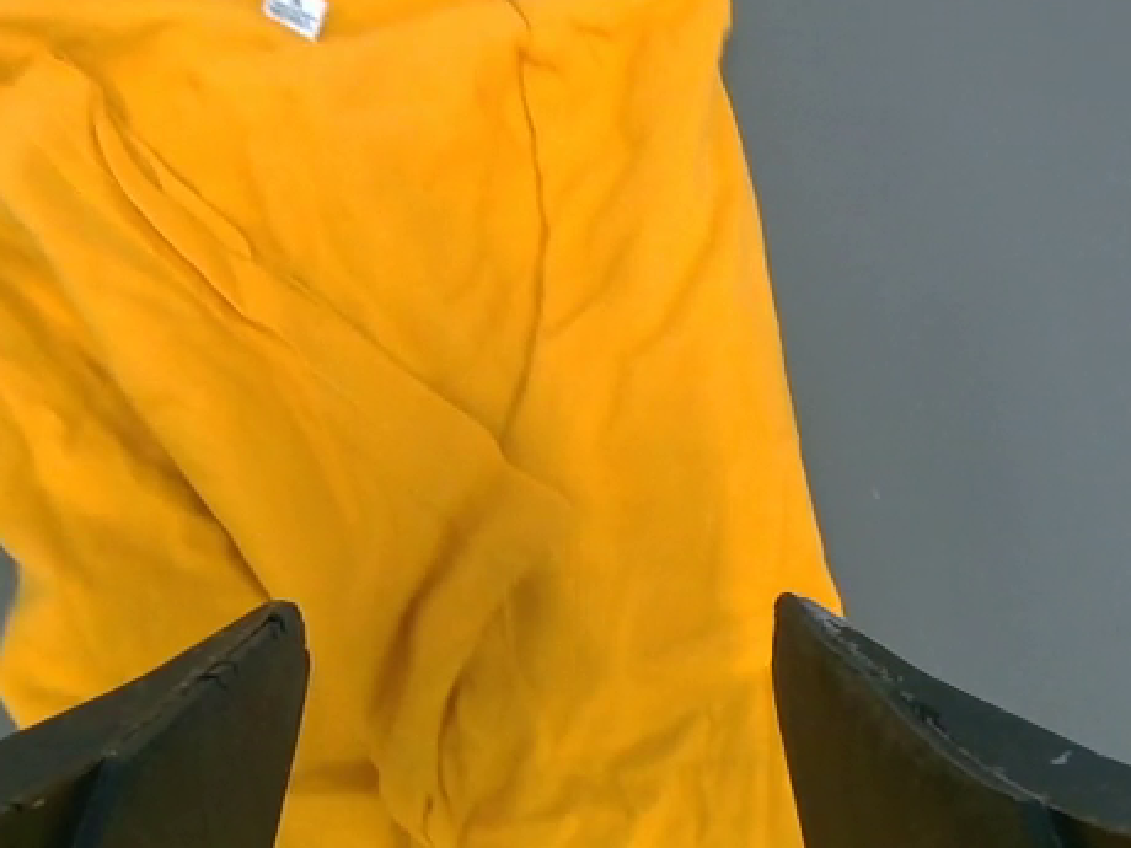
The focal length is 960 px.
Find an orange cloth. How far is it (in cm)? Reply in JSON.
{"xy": [372, 325], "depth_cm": 21.5}
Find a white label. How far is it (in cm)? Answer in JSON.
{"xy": [296, 8], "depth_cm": 23.1}
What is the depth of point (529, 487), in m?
0.208
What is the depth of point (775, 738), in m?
0.213
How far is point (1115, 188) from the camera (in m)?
0.285
